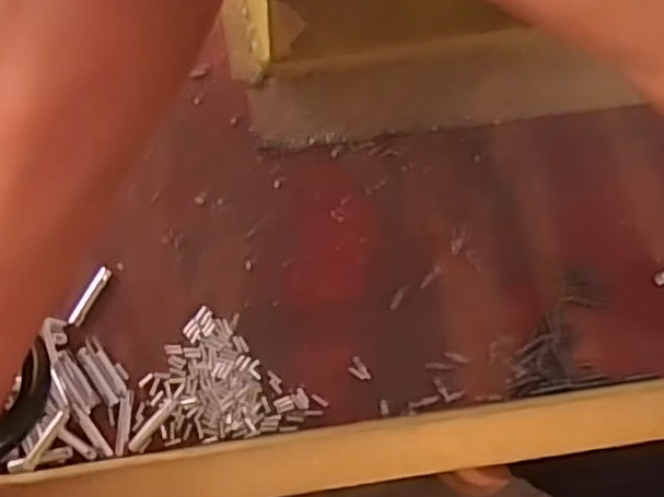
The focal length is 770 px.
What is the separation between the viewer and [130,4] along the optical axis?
16.0cm

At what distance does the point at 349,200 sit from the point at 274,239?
31 millimetres

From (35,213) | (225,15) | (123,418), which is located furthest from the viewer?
(225,15)

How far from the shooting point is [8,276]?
159mm

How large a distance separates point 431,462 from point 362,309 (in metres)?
0.058

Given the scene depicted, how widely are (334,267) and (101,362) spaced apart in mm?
89

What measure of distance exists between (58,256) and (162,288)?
102 mm

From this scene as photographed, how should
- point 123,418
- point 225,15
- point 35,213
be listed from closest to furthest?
point 35,213
point 123,418
point 225,15

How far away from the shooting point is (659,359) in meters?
0.297

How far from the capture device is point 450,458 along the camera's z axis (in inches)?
9.77

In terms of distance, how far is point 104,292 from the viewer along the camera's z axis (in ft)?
0.864

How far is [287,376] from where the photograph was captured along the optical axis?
0.890 feet

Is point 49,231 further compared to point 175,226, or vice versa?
point 175,226

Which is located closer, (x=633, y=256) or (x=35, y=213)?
(x=35, y=213)

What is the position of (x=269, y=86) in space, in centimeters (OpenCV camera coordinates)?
(-2.3, -6.0, 28.4)

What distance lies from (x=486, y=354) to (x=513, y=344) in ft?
0.034

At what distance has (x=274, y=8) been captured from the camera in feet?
0.822

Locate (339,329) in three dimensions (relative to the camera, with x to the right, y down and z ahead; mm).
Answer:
(2, 29, 277)

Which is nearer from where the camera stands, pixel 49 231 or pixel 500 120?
pixel 49 231

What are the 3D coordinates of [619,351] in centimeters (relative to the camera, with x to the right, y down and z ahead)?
(10.2, 3.7, 29.5)

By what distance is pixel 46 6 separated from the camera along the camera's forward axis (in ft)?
0.499

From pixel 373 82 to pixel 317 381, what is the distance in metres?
0.111

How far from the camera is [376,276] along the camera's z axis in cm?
28.2
